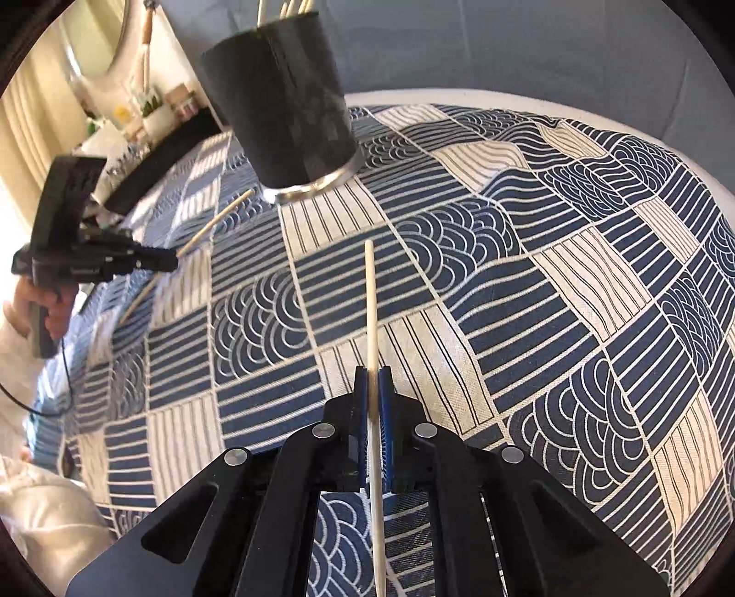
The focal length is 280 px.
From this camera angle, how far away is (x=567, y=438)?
0.098m

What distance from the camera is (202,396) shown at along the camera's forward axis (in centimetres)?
15.2

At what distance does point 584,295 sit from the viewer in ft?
0.435

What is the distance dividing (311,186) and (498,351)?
199 millimetres

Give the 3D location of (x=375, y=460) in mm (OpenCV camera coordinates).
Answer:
(4, 66, 108)

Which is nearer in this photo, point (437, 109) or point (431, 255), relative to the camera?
point (431, 255)

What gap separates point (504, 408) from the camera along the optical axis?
0.378ft

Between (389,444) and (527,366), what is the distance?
0.087 m

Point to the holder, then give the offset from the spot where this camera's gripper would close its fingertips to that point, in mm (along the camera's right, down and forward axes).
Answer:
[280,101], offset (-66, -188, 33)

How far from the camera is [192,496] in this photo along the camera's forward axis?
0.159 ft

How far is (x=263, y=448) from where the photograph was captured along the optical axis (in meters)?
0.128

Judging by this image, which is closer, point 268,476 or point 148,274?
point 268,476

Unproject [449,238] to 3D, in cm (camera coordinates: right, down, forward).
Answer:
(5.4, -4.4, 17.6)

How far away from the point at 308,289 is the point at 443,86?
0.394 m

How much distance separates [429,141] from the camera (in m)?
0.251

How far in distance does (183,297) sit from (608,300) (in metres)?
0.315

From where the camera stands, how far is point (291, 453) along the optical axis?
6.8 cm

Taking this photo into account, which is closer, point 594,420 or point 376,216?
point 594,420
